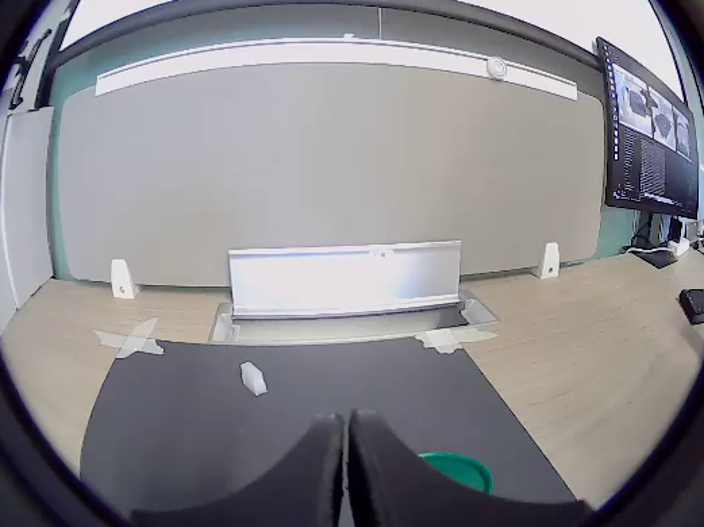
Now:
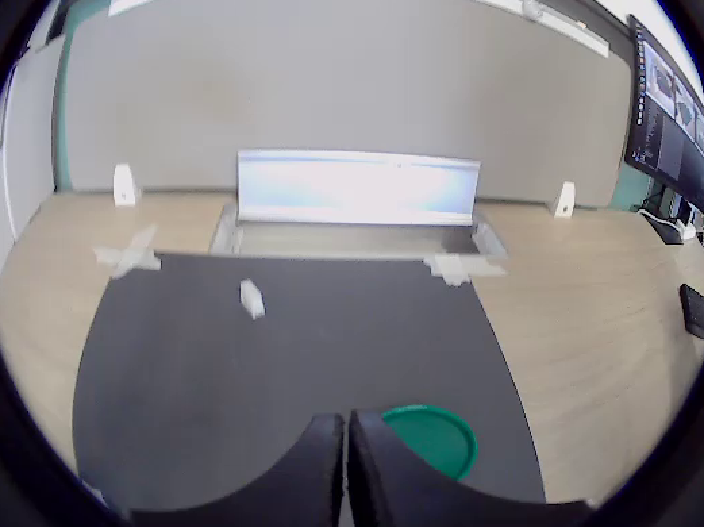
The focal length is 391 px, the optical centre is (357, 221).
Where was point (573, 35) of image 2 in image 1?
[539, 86]
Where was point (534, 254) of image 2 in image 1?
[524, 314]
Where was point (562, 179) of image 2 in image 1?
[545, 241]
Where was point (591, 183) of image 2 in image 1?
[573, 236]
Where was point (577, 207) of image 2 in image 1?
[563, 265]
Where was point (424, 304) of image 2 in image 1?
[421, 372]
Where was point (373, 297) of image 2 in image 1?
[370, 372]
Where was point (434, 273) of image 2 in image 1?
[426, 345]
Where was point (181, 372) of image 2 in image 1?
[190, 438]
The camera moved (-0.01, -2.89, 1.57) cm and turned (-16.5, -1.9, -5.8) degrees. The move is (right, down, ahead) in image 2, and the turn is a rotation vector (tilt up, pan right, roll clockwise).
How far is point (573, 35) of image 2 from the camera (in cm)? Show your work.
In image 1: (539, 86)
Lens distortion: too large to triangulate
Depth ~ 38.7 cm
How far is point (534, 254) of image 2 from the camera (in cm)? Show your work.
In image 1: (524, 314)
Lens distortion: too large to triangulate
Depth ~ 44.8 cm
